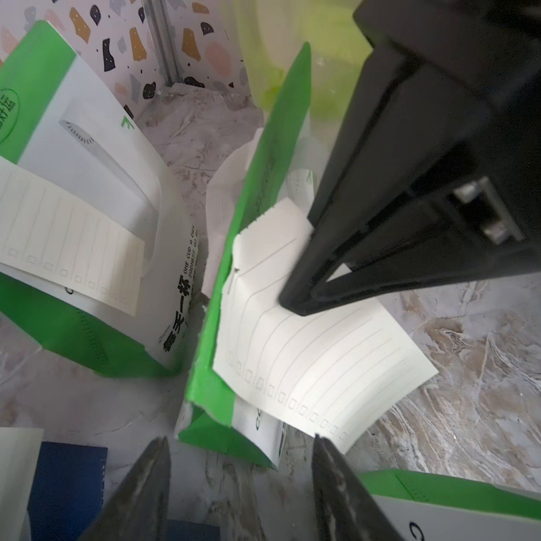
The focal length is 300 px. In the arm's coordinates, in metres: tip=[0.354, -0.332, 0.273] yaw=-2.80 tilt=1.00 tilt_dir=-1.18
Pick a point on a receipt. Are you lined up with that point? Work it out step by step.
Receipt: pixel (322, 356)
Going straight down, the gripper lands at: (263, 467)
Error right in the image ≈ 0.032 m
Error up in the image ≈ 0.035 m
Image right, in the arm's axes = (cos(yaw), sin(yaw)) = (cos(-2.80), sin(-2.80)) = (-0.942, -0.335)
Image up, in the arm's axes = (-sin(yaw), cos(yaw)) = (0.335, -0.942)
Move = error right × image right + error up × image up = 0.032 × (-0.942, -0.335) + 0.035 × (0.335, -0.942) = (-0.018, -0.044) m
Target = tip + move = (0.354, -0.332) + (-0.018, -0.044) = (0.336, -0.376) m
Distance to move = √((-0.018)² + (-0.044)²) = 0.048 m
Lined up (within 0.02 m)? 0.048 ≥ 0.02, so no
